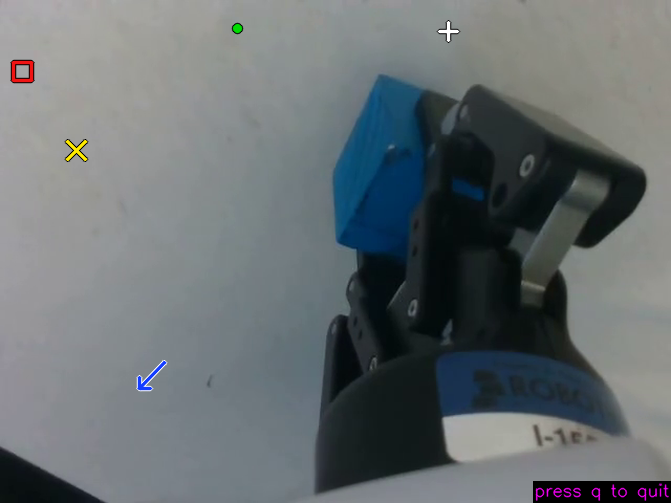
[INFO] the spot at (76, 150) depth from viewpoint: 33.9 cm
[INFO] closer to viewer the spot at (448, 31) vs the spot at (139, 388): the spot at (448, 31)
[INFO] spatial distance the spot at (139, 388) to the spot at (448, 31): 35.2 cm
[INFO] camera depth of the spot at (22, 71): 30.7 cm
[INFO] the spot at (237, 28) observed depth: 28.7 cm
